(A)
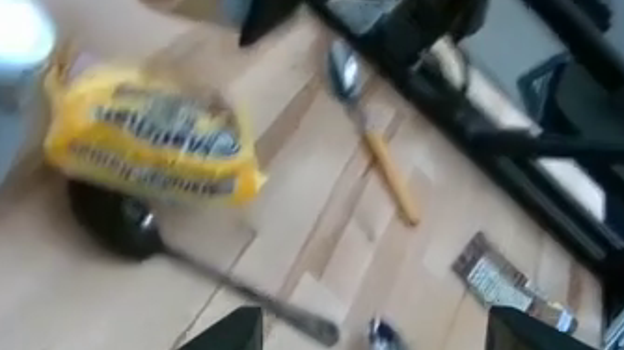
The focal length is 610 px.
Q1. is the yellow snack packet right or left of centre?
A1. left

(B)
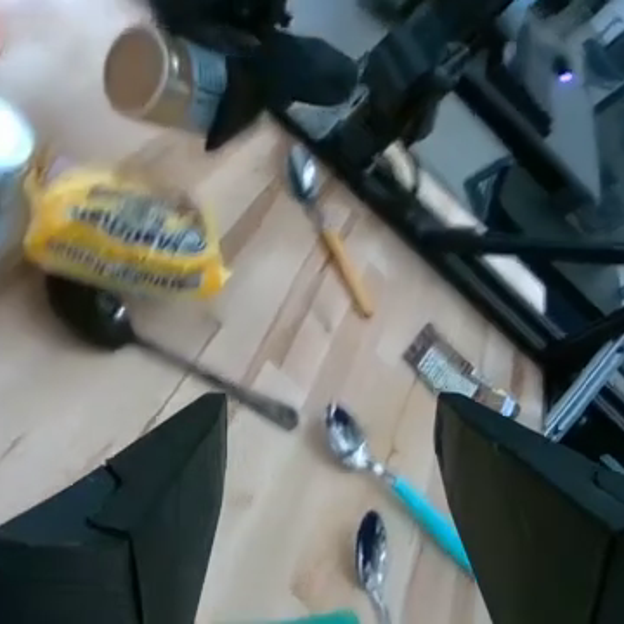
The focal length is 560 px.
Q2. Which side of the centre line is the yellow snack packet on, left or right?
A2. left

